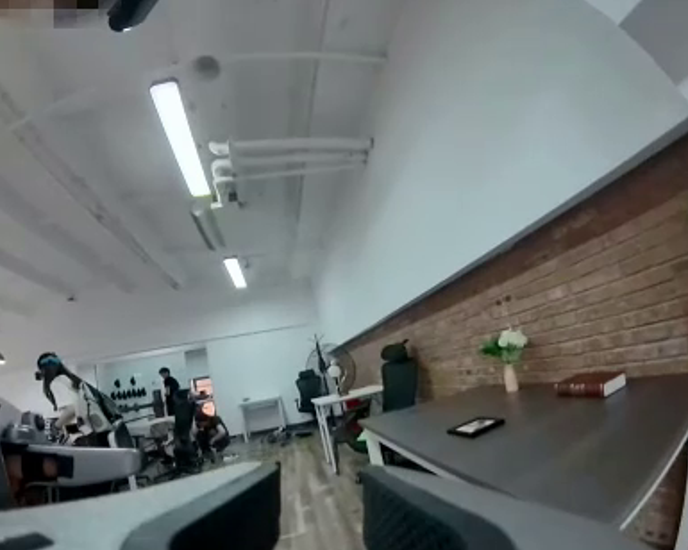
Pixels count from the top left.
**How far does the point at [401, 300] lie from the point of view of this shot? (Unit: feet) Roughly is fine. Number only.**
7

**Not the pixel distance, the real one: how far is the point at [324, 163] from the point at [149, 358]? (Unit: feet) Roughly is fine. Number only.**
16

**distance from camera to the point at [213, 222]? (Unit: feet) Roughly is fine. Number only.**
10

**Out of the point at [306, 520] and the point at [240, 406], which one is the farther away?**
point at [240, 406]

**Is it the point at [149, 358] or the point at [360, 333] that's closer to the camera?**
point at [360, 333]

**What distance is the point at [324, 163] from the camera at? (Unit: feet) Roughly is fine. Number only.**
8

